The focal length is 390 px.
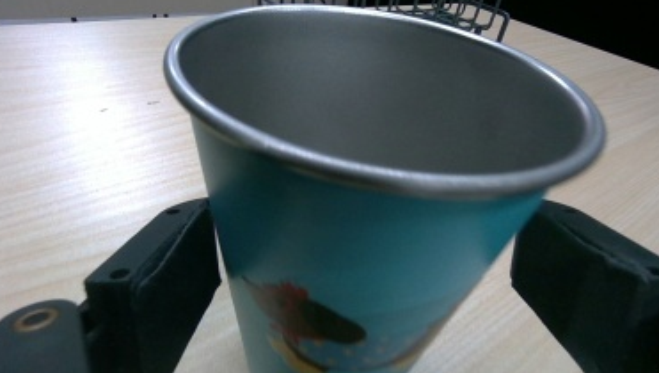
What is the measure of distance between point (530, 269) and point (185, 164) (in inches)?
8.27

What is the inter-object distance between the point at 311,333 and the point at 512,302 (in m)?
0.14

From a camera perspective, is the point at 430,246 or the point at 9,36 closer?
the point at 430,246

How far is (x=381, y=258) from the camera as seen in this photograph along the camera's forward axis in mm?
63

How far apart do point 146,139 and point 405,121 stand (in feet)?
0.68

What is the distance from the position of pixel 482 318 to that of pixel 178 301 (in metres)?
0.14

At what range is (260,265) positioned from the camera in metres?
0.07

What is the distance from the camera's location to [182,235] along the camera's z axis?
7.9 centimetres

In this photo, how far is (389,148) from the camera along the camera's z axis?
0.12 m

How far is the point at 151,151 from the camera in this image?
25.0cm

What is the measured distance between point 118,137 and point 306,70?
20.3 centimetres

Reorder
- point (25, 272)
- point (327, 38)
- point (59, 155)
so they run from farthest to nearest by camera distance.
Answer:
point (59, 155)
point (25, 272)
point (327, 38)

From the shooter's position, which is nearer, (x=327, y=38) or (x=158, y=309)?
(x=158, y=309)

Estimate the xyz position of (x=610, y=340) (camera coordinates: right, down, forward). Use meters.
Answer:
(0.051, 0.028, 0.068)

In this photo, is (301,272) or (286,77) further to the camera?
(286,77)

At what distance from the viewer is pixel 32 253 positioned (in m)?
0.18

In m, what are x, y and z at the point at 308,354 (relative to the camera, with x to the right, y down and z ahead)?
(-0.005, 0.036, 0.083)

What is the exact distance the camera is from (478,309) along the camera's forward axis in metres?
0.18

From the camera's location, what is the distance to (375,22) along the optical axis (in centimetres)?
10.4

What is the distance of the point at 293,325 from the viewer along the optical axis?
0.07 meters

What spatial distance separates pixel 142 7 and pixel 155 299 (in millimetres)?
1707

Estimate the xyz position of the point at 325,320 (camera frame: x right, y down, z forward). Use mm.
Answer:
(-1, 28, 79)

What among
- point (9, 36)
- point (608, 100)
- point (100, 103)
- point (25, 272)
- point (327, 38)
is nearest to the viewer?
point (327, 38)
